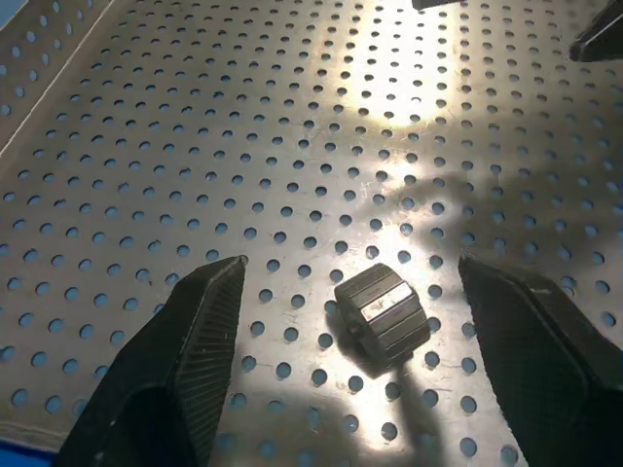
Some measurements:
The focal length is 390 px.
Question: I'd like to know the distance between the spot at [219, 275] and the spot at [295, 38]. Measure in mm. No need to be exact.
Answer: 220

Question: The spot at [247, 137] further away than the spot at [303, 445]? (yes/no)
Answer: yes

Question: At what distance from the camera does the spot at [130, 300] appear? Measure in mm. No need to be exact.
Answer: 171

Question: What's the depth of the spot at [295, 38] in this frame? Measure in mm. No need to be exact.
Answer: 253

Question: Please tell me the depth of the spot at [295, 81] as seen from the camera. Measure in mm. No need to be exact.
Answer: 234

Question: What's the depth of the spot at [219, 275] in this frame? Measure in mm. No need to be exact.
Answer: 87

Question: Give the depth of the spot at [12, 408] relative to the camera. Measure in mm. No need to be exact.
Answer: 151

